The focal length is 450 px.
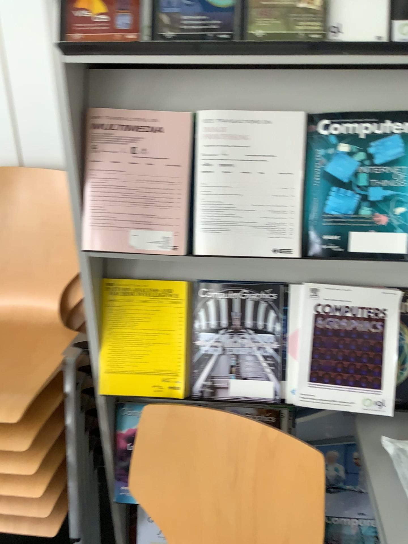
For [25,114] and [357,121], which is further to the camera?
[25,114]

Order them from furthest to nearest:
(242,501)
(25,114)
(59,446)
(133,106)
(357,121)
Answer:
(25,114) > (59,446) > (242,501) > (133,106) > (357,121)

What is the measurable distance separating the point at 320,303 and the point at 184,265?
322 millimetres

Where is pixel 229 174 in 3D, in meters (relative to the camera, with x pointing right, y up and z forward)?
(0.05, 0.18, 0.87)

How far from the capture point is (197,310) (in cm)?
104

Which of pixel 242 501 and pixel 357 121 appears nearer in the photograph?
pixel 357 121

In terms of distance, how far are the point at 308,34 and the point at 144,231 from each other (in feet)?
1.46

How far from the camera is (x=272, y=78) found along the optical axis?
0.90 metres

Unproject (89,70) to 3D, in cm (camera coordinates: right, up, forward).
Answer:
(-22, 39, 89)

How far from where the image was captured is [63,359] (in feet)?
3.62

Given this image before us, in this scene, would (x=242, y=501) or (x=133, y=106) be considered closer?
(x=133, y=106)

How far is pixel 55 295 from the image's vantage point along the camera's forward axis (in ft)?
4.30

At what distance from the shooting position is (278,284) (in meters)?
1.03

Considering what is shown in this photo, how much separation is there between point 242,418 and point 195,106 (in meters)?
0.66

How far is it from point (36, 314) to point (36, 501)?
0.49 m

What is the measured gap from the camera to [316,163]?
876 millimetres

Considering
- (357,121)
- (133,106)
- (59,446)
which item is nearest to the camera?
(357,121)

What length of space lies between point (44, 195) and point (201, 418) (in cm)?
74

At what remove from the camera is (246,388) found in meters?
1.05

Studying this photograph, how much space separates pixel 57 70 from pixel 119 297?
1.96ft

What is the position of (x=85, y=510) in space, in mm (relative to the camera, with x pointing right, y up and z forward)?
(-368, -759, 1408)

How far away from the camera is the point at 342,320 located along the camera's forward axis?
101cm

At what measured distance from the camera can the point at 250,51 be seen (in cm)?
73
